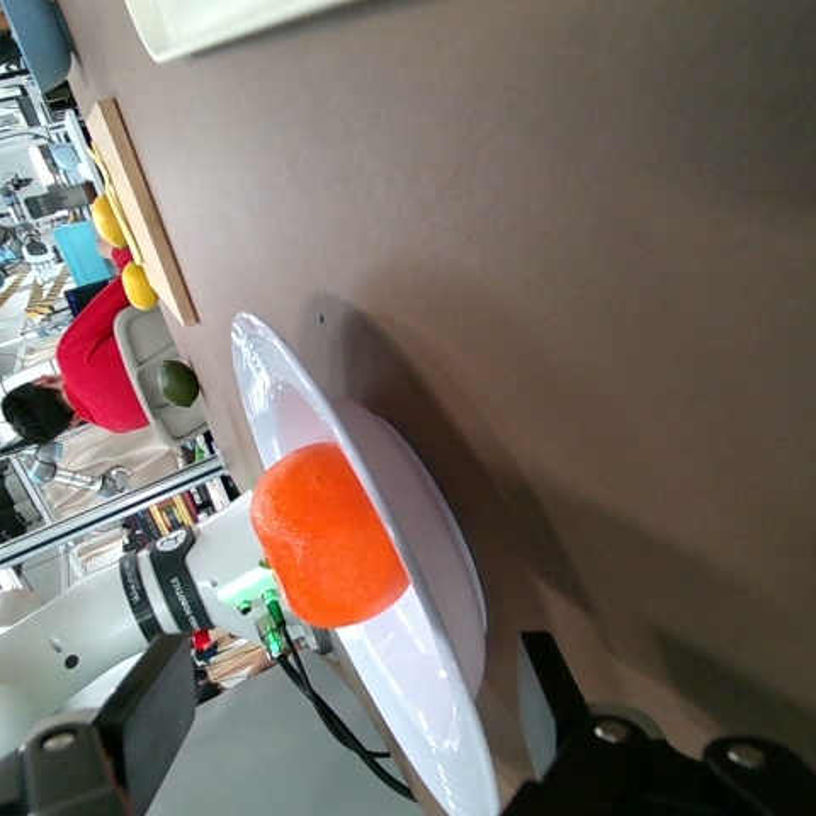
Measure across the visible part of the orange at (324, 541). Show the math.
Real size ≈ 7.0 cm
Edges: (282, 457), (364, 621)
Apparent size = √((364 − 282)² + (621 − 457)²) = 183 px
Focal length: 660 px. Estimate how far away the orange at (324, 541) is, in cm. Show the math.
Depth = focal length × real size ÷ apparent size = 660 × 7.0 ÷ 183 = 25.2 cm
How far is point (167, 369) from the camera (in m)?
1.149
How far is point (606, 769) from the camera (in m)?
0.098
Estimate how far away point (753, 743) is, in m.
0.100
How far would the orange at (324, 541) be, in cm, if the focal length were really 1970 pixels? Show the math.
Depth = focal length × real size ÷ apparent size = 1970 × 7.0 ÷ 183 = 75.4 cm
